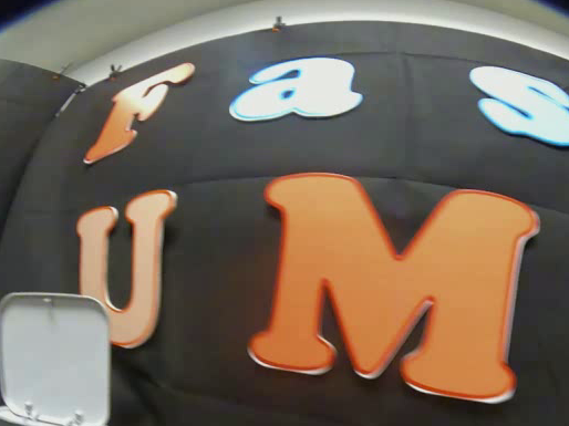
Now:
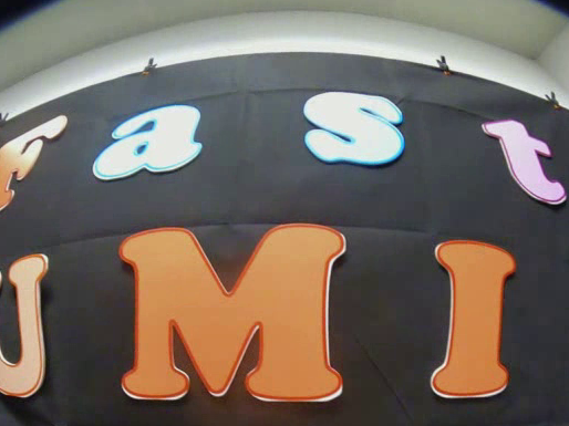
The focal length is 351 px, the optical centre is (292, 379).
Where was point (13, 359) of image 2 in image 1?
[121, 304]
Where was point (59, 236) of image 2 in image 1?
[188, 174]
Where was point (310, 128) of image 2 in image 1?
[482, 97]
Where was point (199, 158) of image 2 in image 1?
[360, 108]
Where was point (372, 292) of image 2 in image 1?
[558, 284]
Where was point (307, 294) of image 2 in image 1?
[490, 273]
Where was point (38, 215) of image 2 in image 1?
[165, 152]
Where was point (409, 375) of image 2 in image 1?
out of view
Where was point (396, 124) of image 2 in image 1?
out of view
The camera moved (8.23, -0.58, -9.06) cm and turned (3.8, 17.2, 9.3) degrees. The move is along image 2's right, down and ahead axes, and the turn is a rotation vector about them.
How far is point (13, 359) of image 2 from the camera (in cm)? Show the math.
In image 1: (121, 304)
Lens distortion: too large to triangulate
Depth by eye ≈ 56.1 cm
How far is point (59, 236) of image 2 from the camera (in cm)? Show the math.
In image 1: (188, 174)
Lens distortion: too large to triangulate
Depth by eye ≈ 51.4 cm
